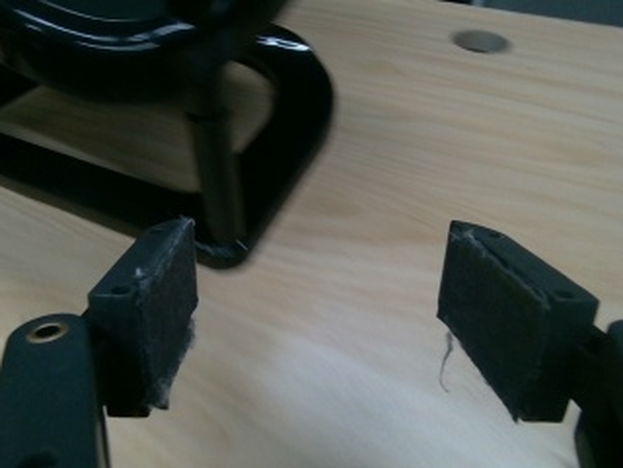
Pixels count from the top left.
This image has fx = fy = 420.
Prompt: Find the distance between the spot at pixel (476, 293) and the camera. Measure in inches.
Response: 3.5 inches

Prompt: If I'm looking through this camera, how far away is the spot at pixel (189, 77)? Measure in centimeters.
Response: 14.2 centimeters

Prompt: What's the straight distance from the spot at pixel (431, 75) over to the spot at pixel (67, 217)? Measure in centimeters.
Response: 27.6 centimeters

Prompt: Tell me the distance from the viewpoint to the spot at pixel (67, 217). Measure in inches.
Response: 8.4 inches

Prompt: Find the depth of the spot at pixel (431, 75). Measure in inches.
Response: 13.1 inches

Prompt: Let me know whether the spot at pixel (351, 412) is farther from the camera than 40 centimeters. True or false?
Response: false

